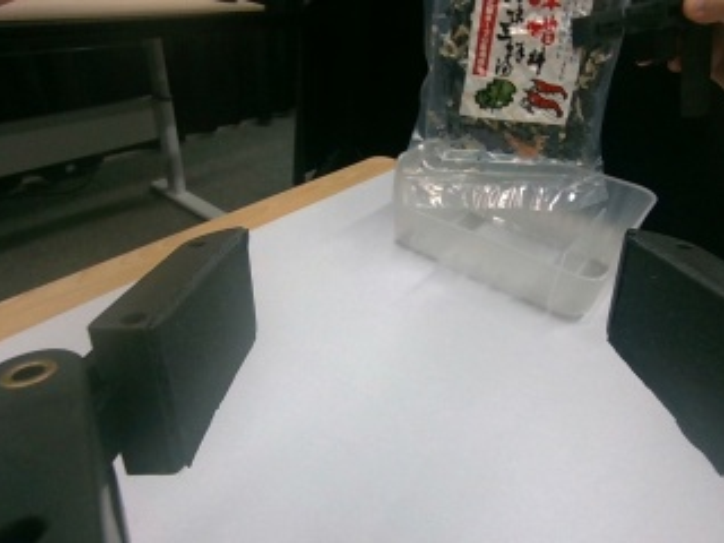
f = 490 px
Operator: What distance separates the spot at pixel (x=184, y=116) from the camera, in inches?
Robot: Around 94 inches.
Operator: Give me the direct distance from the pouch at (x=510, y=75) to the tray at (x=526, y=234). [inches]
Robot: Around 7 inches.
Operator: Estimate depth: the tray at (x=526, y=234). [inches]
Robot: Around 21 inches.
